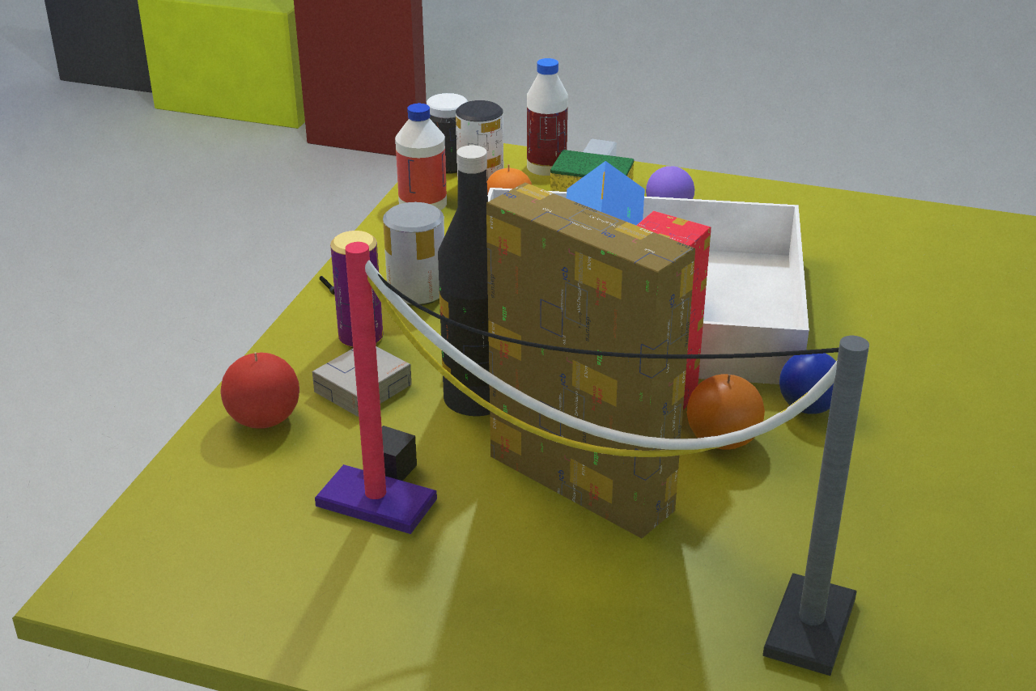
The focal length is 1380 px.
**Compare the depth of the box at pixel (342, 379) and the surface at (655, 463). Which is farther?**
The box at pixel (342, 379)

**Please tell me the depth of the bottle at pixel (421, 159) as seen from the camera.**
187 cm

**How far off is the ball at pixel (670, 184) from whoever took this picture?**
187 cm

